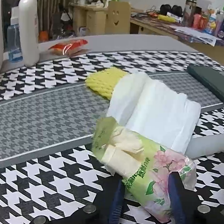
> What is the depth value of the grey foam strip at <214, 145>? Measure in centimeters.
15.4 centimeters.
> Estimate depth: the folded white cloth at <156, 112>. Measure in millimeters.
183 millimeters.
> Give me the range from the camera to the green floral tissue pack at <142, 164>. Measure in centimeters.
10.6 centimeters.
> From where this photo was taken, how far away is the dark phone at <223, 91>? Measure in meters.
0.243 meters.
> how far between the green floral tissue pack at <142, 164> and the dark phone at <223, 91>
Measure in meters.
0.228 meters.
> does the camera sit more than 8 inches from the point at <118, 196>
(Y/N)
N.
